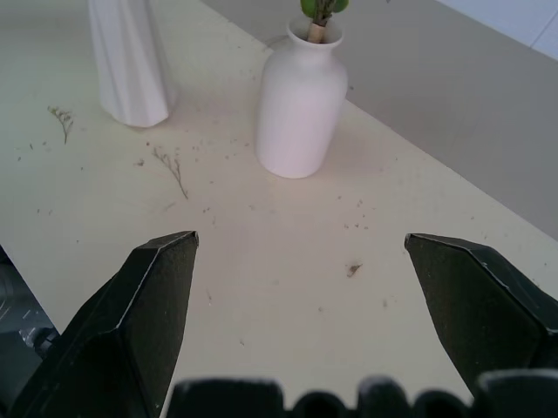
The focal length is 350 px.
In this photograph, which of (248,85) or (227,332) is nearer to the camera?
(227,332)

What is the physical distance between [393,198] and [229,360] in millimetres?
232

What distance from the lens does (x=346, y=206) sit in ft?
1.154

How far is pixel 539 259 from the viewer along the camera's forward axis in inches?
13.91

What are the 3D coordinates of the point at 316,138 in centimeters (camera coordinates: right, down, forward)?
(3.8, -6.4, 31.8)

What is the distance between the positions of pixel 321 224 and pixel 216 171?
11.9cm

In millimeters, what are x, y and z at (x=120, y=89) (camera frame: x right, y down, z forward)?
(-149, -115, 333)

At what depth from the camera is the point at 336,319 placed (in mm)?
281

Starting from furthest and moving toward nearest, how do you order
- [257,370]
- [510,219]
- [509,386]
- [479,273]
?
[510,219] → [257,370] → [479,273] → [509,386]

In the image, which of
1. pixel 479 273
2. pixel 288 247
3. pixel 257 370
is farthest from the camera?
pixel 288 247

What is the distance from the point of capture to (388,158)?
1.322 ft

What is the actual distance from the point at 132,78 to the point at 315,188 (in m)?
0.207

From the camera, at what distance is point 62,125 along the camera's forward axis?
1.180 feet

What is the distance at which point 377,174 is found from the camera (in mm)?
385

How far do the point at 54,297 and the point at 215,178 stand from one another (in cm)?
17.0

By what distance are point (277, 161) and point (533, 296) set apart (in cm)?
29.2

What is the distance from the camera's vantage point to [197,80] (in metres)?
0.433

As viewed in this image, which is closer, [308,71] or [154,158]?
[308,71]

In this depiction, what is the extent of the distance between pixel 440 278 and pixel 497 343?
0.021m

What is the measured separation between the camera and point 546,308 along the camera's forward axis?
61 mm

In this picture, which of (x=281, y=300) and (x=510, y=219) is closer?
(x=281, y=300)

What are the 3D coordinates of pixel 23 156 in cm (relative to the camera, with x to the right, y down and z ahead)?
(-24.2, -5.0, 33.1)

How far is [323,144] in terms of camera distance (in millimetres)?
332
